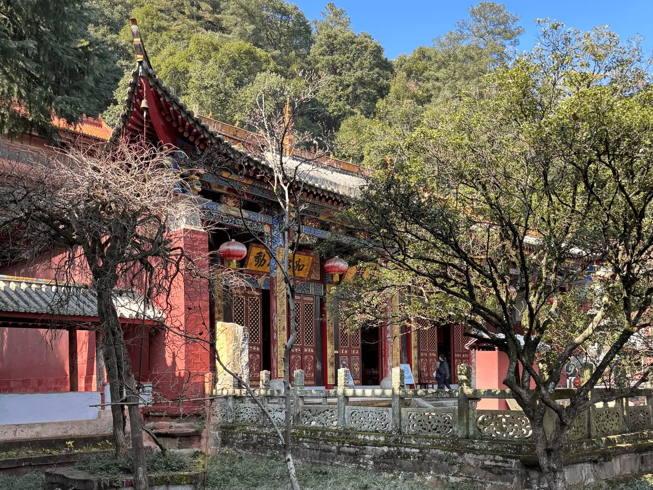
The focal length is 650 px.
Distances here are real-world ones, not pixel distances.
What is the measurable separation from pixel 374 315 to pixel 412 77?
1293 inches

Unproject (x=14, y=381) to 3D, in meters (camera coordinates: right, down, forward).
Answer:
(-6.61, 2.89, 13.88)

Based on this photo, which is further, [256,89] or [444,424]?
[256,89]

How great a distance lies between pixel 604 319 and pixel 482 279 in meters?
2.02

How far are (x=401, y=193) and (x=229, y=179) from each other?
5.57 meters

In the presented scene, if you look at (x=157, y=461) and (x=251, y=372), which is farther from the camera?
(x=251, y=372)

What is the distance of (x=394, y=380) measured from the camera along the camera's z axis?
9.28 meters

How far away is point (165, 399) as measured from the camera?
679 cm

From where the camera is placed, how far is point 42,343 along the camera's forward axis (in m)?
14.1

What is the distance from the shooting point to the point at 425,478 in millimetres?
8469

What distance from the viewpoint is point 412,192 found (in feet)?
25.2

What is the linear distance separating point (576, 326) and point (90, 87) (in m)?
10.2

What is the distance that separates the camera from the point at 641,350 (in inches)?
423

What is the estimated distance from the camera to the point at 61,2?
12.0m

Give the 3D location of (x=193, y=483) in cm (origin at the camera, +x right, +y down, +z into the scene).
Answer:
(-142, 255, 701)

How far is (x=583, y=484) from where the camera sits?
26.6 ft

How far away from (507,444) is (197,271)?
4.27 meters

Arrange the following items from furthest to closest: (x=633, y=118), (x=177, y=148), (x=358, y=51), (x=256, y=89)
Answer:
(x=358, y=51)
(x=256, y=89)
(x=177, y=148)
(x=633, y=118)

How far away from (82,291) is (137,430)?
2.24 metres

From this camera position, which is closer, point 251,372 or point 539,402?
point 539,402

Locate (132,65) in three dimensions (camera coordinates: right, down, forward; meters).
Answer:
(-8.69, -8.03, 29.31)

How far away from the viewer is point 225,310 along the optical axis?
13.2 meters

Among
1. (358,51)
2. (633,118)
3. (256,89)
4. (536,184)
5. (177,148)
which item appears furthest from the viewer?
(358,51)
